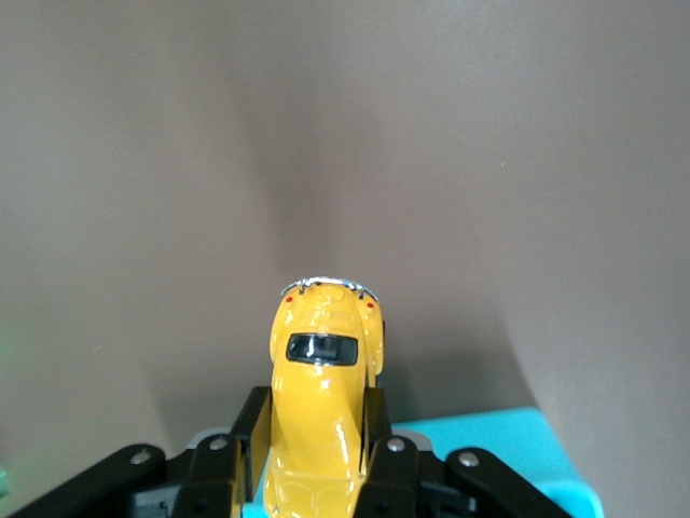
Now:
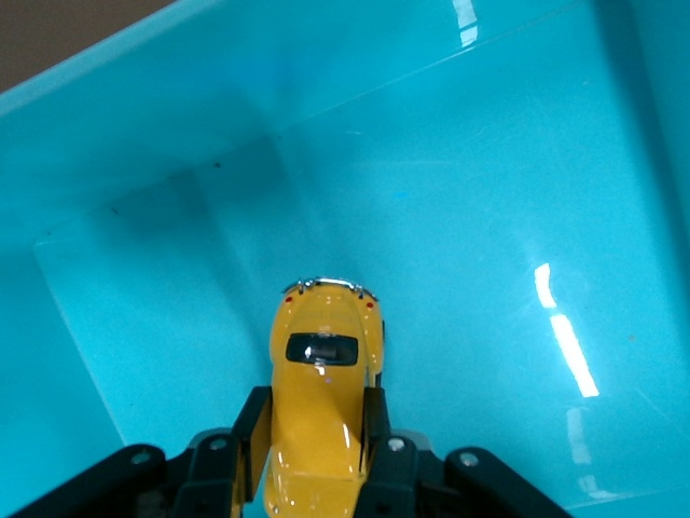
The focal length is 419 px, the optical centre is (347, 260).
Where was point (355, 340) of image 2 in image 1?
moved
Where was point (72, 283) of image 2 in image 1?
hidden
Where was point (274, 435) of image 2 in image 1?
moved
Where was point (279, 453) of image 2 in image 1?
moved
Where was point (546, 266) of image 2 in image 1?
out of view
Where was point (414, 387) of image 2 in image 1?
out of view
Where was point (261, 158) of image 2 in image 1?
hidden
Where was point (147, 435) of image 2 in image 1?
out of view
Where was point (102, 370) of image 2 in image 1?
out of view
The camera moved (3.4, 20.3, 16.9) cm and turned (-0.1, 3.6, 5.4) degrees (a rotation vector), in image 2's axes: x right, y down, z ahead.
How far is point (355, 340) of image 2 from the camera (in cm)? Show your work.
In image 1: it moved, so can't triangulate
Depth by eye: about 15.6 cm
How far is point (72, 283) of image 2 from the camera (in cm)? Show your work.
In image 1: hidden, so can't triangulate
Depth by eye: about 22.1 cm
